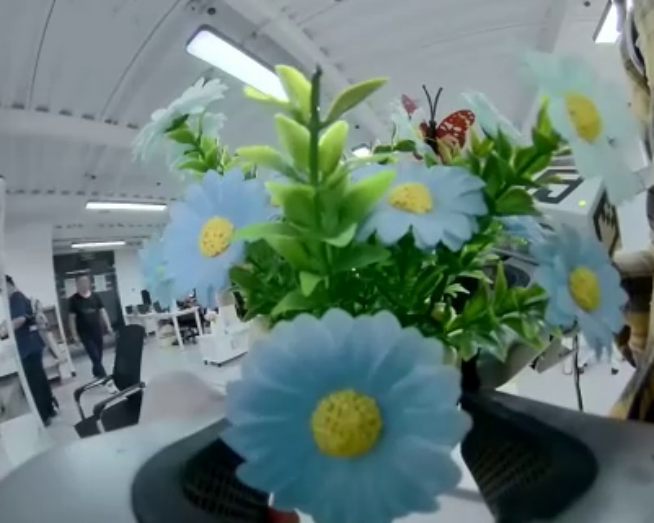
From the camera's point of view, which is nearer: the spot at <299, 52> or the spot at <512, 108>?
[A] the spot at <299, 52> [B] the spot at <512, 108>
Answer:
[A] the spot at <299, 52>
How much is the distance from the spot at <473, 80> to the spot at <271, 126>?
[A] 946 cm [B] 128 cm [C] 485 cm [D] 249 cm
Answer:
[D] 249 cm
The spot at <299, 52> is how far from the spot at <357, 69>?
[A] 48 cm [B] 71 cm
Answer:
[B] 71 cm
